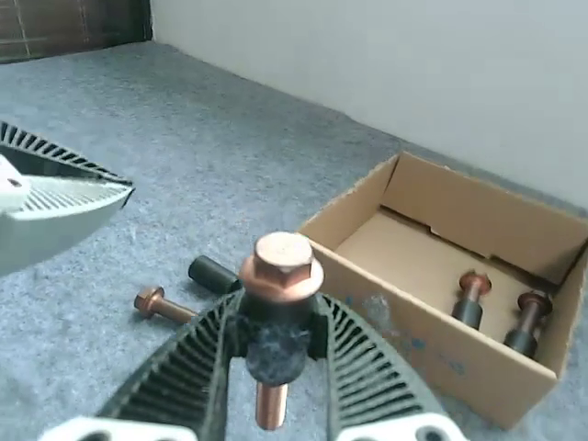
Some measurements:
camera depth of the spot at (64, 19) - 59.4 cm
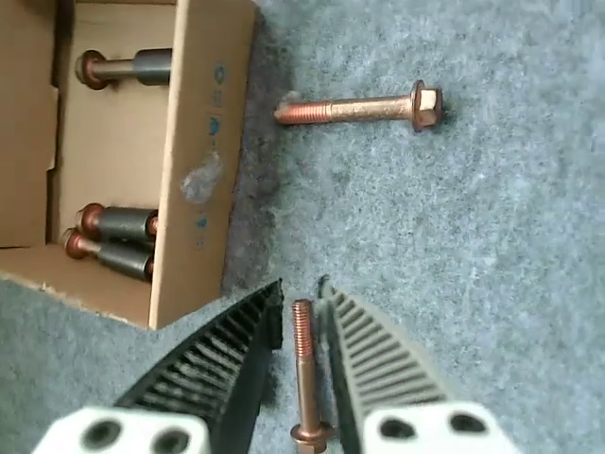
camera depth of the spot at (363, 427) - 7.4 cm
